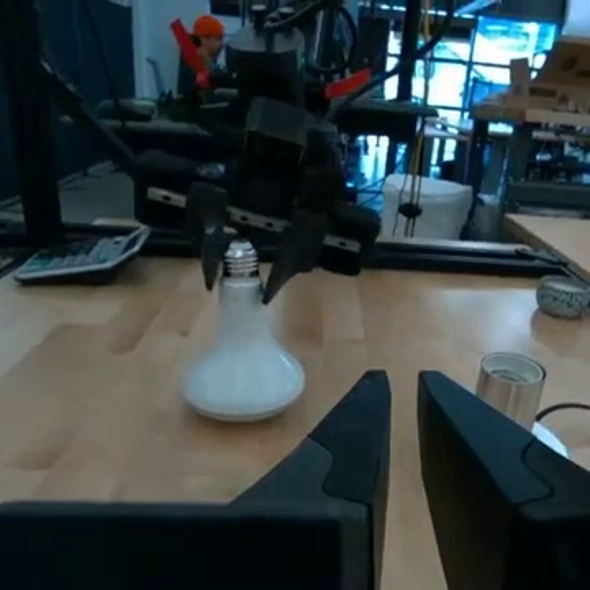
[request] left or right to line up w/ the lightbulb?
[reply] left
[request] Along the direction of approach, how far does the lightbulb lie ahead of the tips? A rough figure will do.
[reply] 0.23 m
